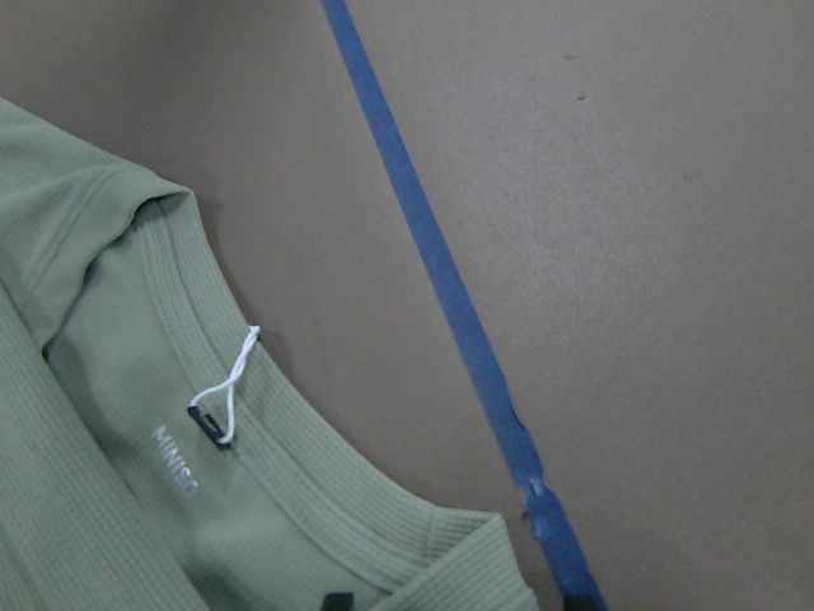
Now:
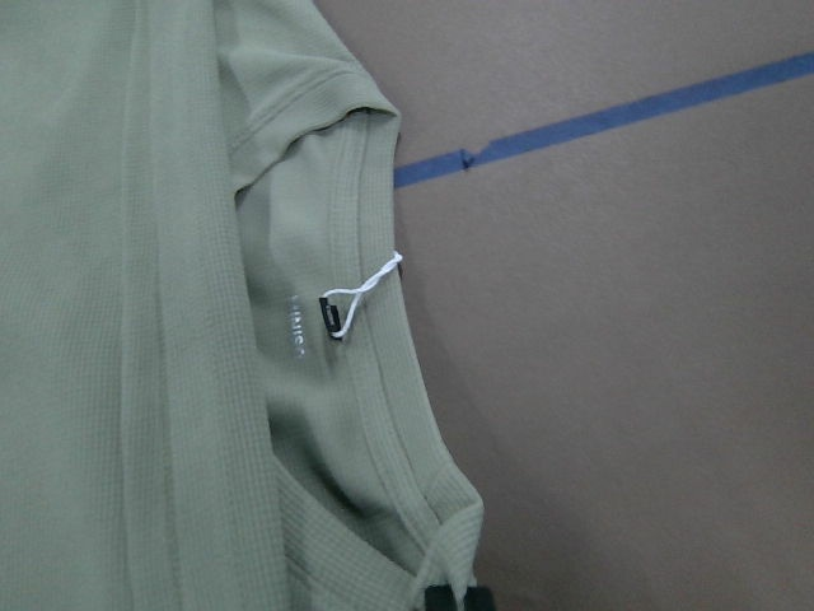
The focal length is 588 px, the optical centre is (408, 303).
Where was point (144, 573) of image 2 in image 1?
out of view
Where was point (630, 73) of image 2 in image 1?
out of view
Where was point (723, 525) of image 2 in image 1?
out of view
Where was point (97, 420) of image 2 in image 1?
out of view
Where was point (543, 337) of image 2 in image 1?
out of view
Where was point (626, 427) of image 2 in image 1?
out of view
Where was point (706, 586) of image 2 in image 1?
out of view
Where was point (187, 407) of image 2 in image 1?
out of view
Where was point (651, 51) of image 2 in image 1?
out of view
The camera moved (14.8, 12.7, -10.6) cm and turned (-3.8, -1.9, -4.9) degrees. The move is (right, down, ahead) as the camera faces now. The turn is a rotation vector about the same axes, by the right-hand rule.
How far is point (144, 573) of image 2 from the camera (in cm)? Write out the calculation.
Match in image 1: out of view, so can't triangulate
Depth ≈ 19.2 cm
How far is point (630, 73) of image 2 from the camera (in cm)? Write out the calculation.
Match in image 1: out of view, so can't triangulate
Depth ≈ 25.2 cm
